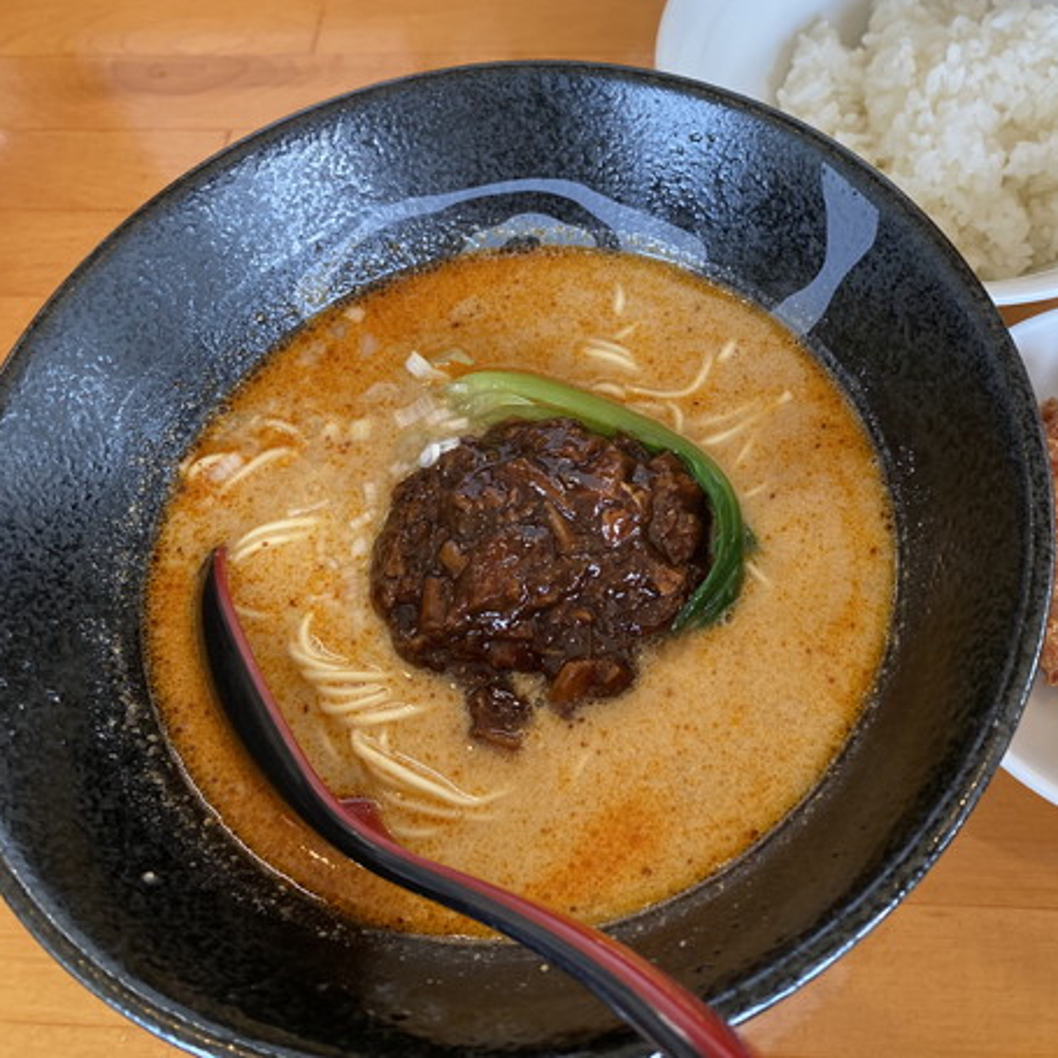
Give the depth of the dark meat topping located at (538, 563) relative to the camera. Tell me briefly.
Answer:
I'd estimate 38.5cm.
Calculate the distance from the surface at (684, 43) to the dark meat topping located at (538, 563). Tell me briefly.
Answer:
Close to 15.8cm.
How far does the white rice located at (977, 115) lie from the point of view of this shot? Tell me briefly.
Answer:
Looks like 48.8cm.
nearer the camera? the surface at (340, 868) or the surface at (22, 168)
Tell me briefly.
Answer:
The surface at (340, 868) is closer.
